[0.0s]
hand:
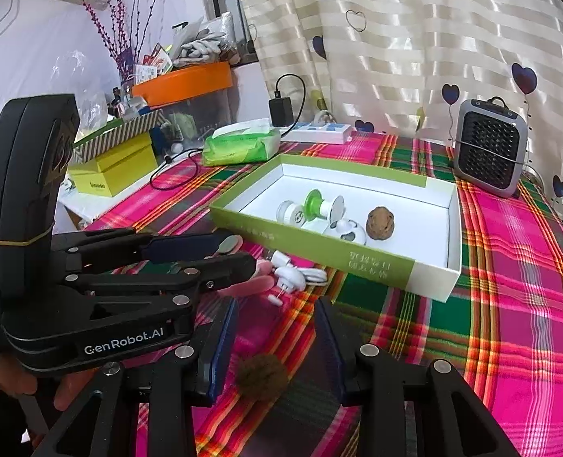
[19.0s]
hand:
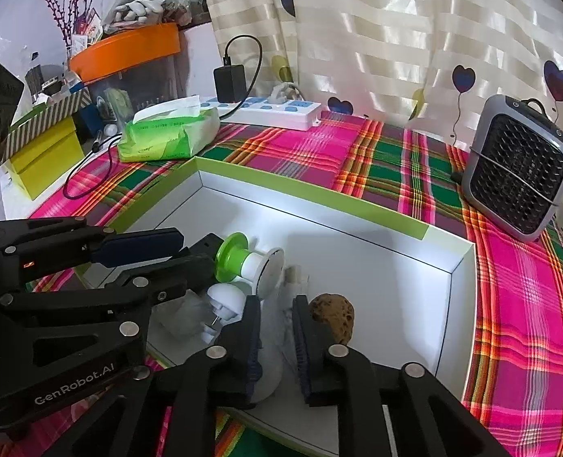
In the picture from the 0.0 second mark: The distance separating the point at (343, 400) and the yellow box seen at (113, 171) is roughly 54.4 cm.
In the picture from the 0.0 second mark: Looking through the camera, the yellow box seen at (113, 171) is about 42.4 cm away.
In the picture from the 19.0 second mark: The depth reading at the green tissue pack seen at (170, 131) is 28.0 cm.
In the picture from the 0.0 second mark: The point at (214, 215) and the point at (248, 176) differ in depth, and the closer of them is the point at (214, 215).
